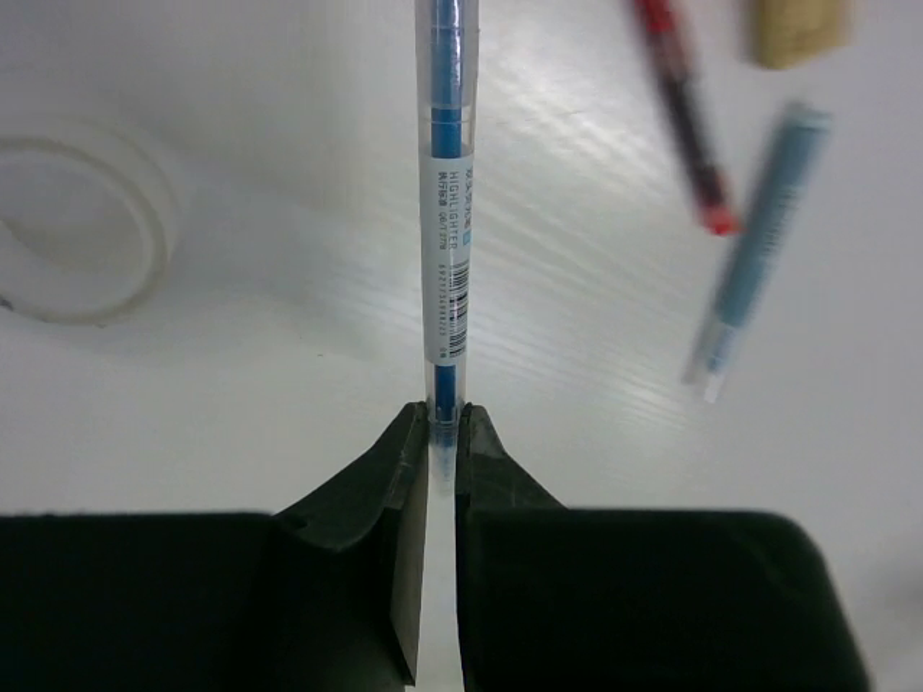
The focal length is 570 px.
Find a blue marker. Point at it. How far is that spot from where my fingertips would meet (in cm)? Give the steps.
Where the fingertips would meet: at (443, 415), depth ≈ 14.9 cm
Blue marker: at (799, 137), depth ≈ 18.2 cm
Ahead = object depth - fingertip depth = 18.2 - 14.9 = 3.3 cm
Right of the fingertips ≈ 11.5 cm
Down from the fingertips ≈ -8.7 cm
Distance = √(ahead² + right² + down²) = √(3.3² + 11.5² + (-8.7)²) = 14.8 cm
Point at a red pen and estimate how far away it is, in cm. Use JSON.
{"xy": [684, 108], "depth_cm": 17.1}
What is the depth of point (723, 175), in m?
0.191
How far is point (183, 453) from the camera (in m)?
0.210
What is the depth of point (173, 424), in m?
0.202
